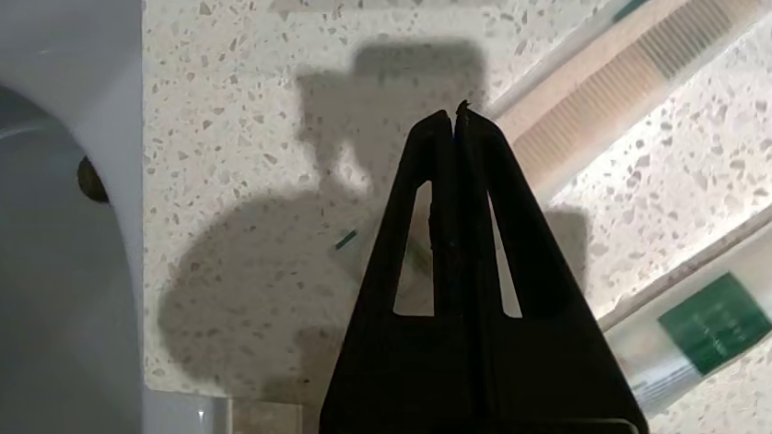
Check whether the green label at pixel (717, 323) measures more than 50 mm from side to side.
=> No.
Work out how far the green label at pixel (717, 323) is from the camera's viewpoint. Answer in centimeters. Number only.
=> 18.7
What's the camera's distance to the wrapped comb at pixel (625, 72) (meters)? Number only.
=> 0.199
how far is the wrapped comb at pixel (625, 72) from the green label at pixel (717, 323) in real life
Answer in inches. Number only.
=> 3.3
